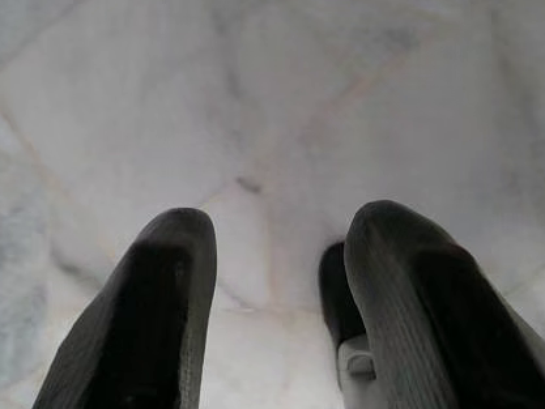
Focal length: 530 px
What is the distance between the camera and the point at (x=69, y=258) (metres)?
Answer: 0.683 m
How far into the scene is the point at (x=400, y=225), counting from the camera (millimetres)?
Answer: 86 mm
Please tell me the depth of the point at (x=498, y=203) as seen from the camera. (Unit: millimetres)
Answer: 659 mm
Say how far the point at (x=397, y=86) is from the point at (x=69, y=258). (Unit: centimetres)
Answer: 46.8 cm
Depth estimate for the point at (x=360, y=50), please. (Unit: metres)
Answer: 0.666 m
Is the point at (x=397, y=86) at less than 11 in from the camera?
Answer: nope
